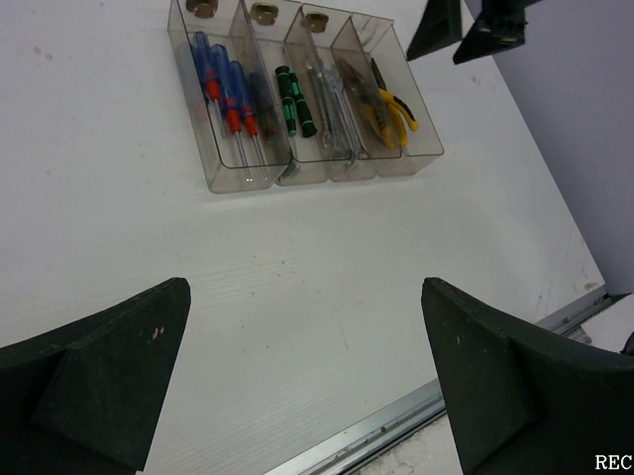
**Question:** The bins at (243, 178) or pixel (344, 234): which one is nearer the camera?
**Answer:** Going with the bins at (243, 178).

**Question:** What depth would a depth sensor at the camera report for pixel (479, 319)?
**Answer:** About 0.098 meters.

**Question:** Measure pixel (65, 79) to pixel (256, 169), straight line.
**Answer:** 0.210 meters or so.

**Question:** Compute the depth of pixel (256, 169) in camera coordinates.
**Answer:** Roughly 0.385 meters from the viewpoint.

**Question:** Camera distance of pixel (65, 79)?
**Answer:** Looks like 0.381 meters.

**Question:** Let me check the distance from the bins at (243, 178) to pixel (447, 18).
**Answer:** The distance is about 0.264 meters.

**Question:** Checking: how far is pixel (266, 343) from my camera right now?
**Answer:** It's about 0.385 meters away.

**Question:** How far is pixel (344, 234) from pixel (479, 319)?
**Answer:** Around 0.375 meters, point to point.

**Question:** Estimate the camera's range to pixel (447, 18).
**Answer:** About 0.388 meters from the camera.

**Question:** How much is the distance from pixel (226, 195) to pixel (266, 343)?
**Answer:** About 0.163 meters apart.

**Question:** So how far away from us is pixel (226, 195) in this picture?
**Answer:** Close to 0.418 meters.

